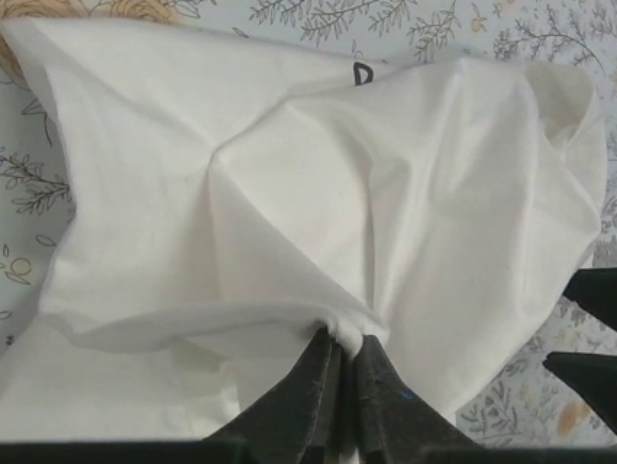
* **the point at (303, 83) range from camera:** 11.6 in
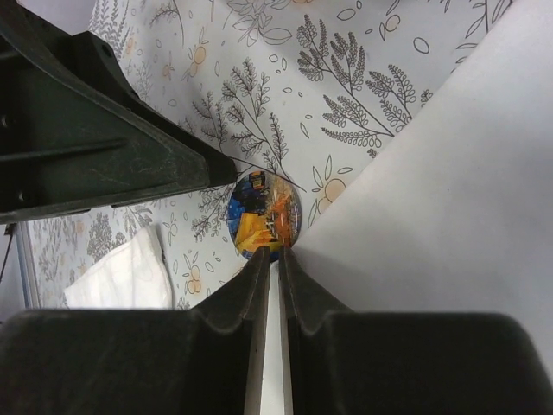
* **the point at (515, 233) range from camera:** 3.8 in
